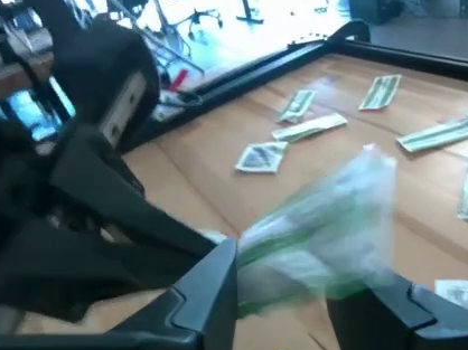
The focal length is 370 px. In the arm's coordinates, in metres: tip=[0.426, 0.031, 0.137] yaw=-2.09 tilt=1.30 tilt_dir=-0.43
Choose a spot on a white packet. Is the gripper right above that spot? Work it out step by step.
White packet: at (316, 248)
Going straight down, the gripper lands at: (288, 258)
Error right in the picture: about 0.010 m
Error up in the picture: about -0.013 m (as if seen from straight overhead; perspective puts the point's pixel above the landing spot)
Picture right, in the arm's axes = (cos(yaw), sin(yaw)) = (cos(-2.09), sin(-2.09)) = (-0.496, -0.868)
Picture up, in the arm's axes = (-sin(yaw), cos(yaw)) = (0.868, -0.496)
Move = error right * picture right + error up * picture up = 0.010 * (-0.496, -0.868) + (-0.013) * (0.868, -0.496) = (-0.016, -0.002) m
New position = tip + move = (0.426, 0.031) + (-0.016, -0.002) = (0.410, 0.029) m
Distance to move = sqrt((-0.016)^2 + (-0.002)^2) = 0.016 m
Lined up (within 0.02 m)? 0.016 < 0.02, so yes
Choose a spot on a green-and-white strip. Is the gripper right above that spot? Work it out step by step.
Green-and-white strip: at (450, 132)
Going straight down, the gripper lands at: (288, 258)
Error right in the picture: about 0.157 m
Error up in the picture: about 0.268 m
Picture right, in the arm's axes = (cos(yaw), sin(yaw)) = (cos(-2.09), sin(-2.09)) = (-0.496, -0.868)
Picture up, in the arm's axes = (-sin(yaw), cos(yaw)) = (0.868, -0.496)
Move = error right * picture right + error up * picture up = 0.157 * (-0.496, -0.868) + 0.268 * (0.868, -0.496) = (0.155, -0.269) m
New position = tip + move = (0.426, 0.031) + (0.155, -0.269) = (0.581, -0.238) m
Distance to move = sqrt(0.155^2 + (-0.269)^2) = 0.310 m
Lined up (within 0.02 m)? 0.310 >= 0.02, so no
